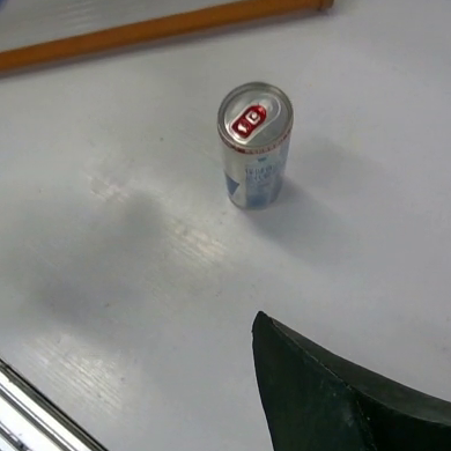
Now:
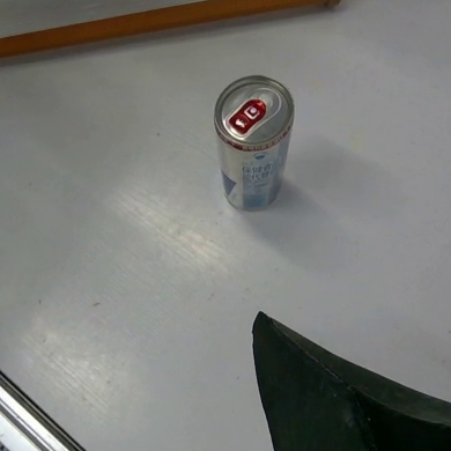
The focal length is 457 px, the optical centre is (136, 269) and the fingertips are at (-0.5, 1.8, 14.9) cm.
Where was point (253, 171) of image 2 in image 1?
[256, 173]
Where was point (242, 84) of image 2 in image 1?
[243, 91]
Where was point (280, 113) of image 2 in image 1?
[280, 118]
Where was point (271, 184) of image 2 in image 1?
[273, 184]
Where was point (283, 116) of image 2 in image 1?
[283, 120]
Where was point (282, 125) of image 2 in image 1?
[282, 129]
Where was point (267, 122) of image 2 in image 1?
[268, 126]
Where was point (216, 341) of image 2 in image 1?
[225, 337]
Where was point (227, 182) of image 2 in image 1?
[230, 183]
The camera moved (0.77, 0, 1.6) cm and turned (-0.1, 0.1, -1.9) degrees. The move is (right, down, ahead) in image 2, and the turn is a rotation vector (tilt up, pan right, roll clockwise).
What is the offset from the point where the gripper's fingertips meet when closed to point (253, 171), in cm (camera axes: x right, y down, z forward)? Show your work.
In image 1: (256, 173)
Lens distortion: small
Corrected for the turn = (256, 173) rotated by (0.1, -0.1, 1.9) degrees = (258, 176)
Disparity in x = 258 - 253 = 5 px, too small to triangulate
Estimated depth ≈ 33.1 cm
Right of the camera = (x - centre x) * depth / focal length = (253 - 136) * 33.1 / 457 = 8.5 cm
Down from the camera = (y - centre y) * depth / focal length = (171 - 269) * 33.1 / 457 = -7.1 cm
Offset = (right, down, depth) - fingertips = (8.5, -7.1, 33.1) - (-0.5, 1.8, 14.9) = (9.0, -8.9, 18.2) cm
Would the fingertips close on that exact spot? no
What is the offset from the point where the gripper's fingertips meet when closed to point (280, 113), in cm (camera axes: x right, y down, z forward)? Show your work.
In image 1: (280, 118)
Lens distortion: small
Corrected for the turn = (280, 118) rotated by (0.1, -0.1, 1.9) degrees = (284, 122)
Disparity in y = 122 - 113 = 9 px, too small to triangulate
Estimated depth ≈ 29.4 cm
Right of the camera = (x - centre x) * depth / focal length = (280 - 136) * 29.4 / 457 = 9.3 cm
Down from the camera = (y - centre y) * depth / focal length = (113 - 269) * 29.4 / 457 = -10.0 cm
Offset = (right, down, depth) - fingertips = (9.3, -10.0, 29.4) - (-0.5, 1.8, 14.9) = (9.8, -11.8, 14.5) cm
Would the fingertips close on that exact spot? no
